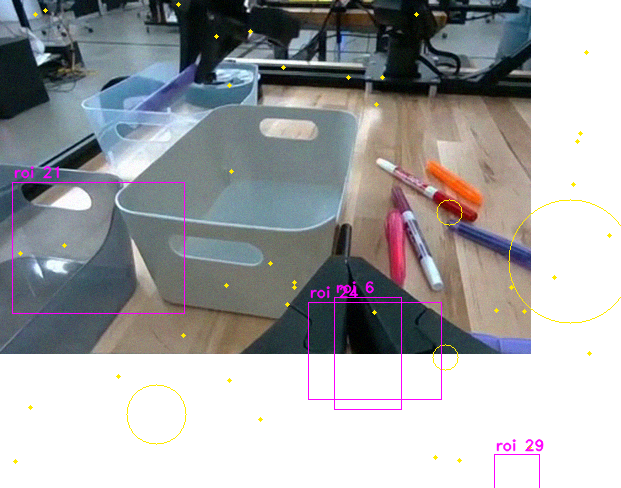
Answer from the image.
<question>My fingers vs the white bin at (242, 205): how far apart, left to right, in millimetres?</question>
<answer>left 86 millimeters</answer>
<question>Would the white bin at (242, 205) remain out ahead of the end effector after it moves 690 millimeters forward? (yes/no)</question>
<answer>no</answer>
